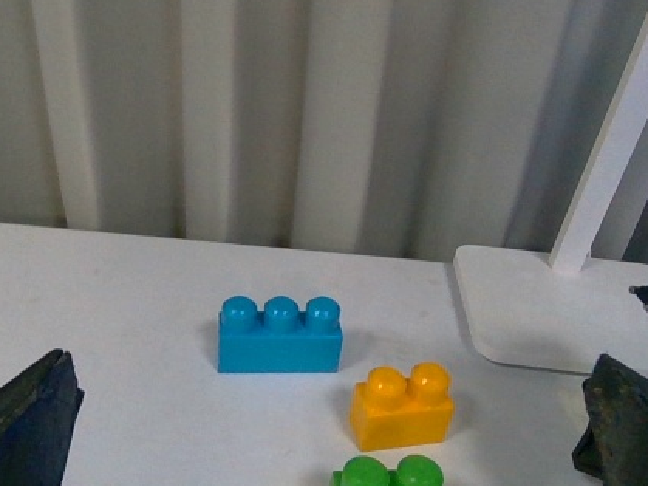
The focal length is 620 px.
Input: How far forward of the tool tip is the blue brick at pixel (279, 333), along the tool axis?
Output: Counting only the direction the gripper points, the blue brick at pixel (279, 333) is ahead of the jaw tips by 31 centimeters.
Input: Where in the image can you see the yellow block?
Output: (399, 406)
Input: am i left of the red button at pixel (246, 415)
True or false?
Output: I'd need a view that shows the red button, and this one doesn't.
